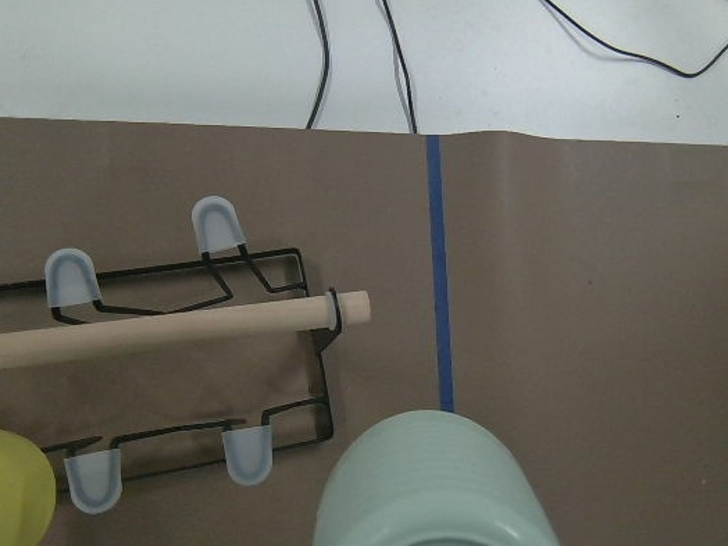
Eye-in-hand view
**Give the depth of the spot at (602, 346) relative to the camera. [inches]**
18.9 in

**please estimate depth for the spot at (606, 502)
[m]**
0.457 m

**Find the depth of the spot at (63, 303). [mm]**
276 mm

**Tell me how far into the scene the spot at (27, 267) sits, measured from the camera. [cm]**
42.8 cm

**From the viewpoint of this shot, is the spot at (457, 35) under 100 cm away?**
Yep

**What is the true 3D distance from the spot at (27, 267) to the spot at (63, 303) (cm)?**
17.8 cm

